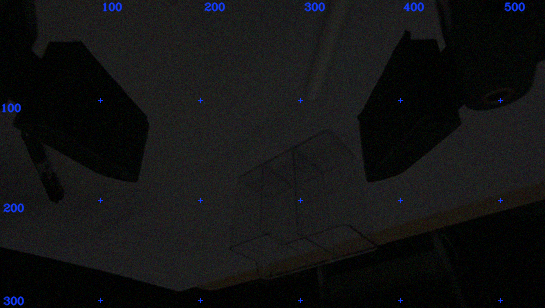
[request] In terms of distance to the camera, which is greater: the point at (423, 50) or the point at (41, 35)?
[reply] point at (41, 35)
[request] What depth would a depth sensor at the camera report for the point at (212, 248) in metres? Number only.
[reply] 0.497
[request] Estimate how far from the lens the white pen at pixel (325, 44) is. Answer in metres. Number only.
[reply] 0.195
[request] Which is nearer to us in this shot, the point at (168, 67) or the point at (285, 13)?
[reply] point at (285, 13)
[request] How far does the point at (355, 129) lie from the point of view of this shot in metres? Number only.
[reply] 0.271
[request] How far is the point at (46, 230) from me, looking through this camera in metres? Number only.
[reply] 0.431
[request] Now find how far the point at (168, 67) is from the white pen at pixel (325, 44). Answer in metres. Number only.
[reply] 0.120
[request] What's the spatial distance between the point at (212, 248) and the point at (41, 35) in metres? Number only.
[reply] 0.398
